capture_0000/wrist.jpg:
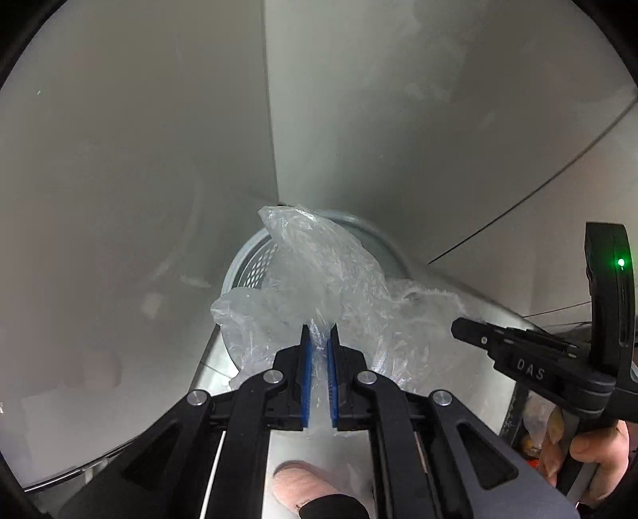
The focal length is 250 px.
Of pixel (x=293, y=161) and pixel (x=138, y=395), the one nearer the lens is pixel (x=138, y=395).
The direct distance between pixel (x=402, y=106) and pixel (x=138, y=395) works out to 47 cm.
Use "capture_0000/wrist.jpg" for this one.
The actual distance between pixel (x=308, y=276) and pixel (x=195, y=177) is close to 17 cm.
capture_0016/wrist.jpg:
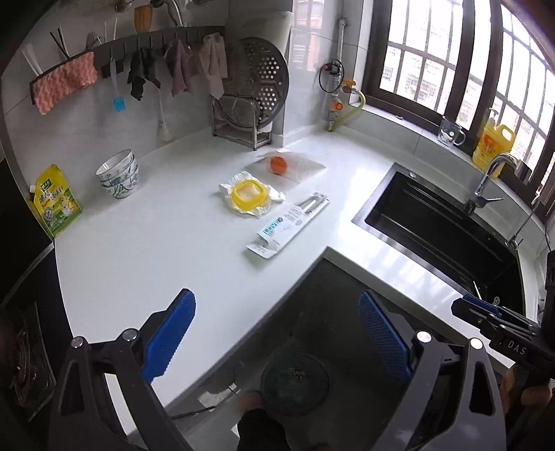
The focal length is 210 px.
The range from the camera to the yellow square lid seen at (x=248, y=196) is 46 cm.
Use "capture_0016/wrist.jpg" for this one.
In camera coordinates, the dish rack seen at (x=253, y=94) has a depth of 53 cm.
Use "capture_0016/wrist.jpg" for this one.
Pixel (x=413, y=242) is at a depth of 69 cm.
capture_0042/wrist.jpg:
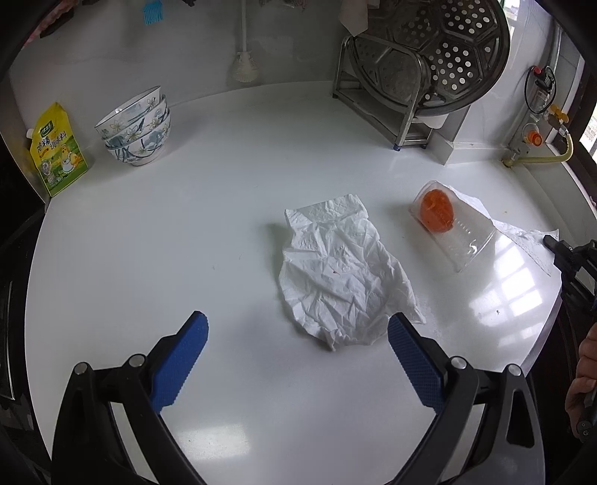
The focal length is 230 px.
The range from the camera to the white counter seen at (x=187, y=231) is 23 cm.
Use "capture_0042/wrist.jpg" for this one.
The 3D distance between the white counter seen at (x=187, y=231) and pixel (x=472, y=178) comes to 46 cm.
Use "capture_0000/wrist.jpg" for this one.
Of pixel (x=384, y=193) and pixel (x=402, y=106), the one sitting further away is pixel (x=384, y=193).
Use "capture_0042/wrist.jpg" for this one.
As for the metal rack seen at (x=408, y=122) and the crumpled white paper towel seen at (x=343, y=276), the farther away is the metal rack.
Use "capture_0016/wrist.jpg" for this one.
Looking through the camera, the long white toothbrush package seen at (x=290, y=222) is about 40 cm away.
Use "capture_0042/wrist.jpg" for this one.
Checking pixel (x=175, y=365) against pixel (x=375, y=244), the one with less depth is pixel (x=175, y=365).
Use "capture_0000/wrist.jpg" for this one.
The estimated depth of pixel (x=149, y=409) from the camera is 26 cm.
